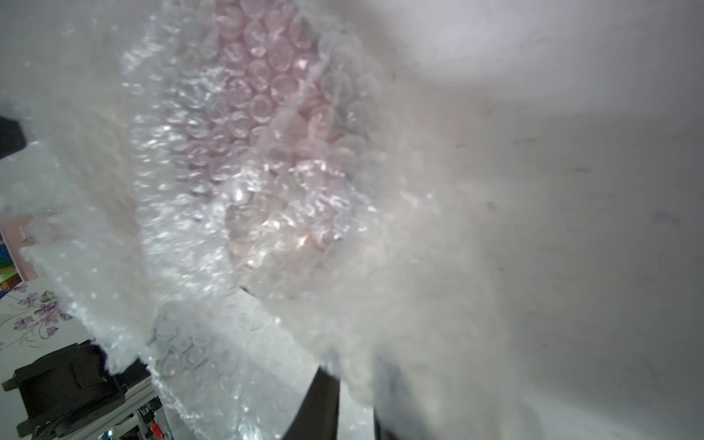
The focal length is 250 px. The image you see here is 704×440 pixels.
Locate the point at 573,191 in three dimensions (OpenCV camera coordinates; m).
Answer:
(0.063, -0.007, 0.070)

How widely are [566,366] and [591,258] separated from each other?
0.04 metres

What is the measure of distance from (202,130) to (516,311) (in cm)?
12.8

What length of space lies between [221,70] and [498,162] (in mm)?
95

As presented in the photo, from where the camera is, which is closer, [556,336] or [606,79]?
[606,79]

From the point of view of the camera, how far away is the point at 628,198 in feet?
0.21

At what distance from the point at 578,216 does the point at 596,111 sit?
0.087ft

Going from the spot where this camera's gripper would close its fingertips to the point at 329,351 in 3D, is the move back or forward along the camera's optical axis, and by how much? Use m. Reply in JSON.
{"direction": "forward", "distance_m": 0.020}

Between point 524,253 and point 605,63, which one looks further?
point 524,253

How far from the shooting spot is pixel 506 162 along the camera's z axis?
0.08 meters

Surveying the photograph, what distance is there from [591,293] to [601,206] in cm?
2.6

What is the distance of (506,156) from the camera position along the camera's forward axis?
77mm

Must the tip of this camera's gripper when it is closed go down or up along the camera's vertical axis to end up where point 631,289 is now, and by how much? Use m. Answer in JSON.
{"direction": "up", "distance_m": 0.032}

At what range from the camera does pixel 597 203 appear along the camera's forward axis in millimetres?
68

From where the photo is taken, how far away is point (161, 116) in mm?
93

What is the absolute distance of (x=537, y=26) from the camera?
0.214 ft

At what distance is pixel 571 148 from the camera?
68mm

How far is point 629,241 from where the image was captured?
0.220ft

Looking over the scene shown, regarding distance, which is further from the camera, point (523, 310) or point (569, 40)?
point (523, 310)

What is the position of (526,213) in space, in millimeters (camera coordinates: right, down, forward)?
(55, -2, 78)

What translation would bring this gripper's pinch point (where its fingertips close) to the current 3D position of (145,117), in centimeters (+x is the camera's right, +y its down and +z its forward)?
(-8.1, -8.7, 0.1)

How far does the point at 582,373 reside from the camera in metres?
0.08

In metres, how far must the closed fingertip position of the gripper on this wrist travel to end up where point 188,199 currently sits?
0.09

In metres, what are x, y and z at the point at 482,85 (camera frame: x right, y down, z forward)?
(0.040, -0.038, 0.075)

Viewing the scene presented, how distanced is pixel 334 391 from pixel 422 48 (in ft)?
0.34
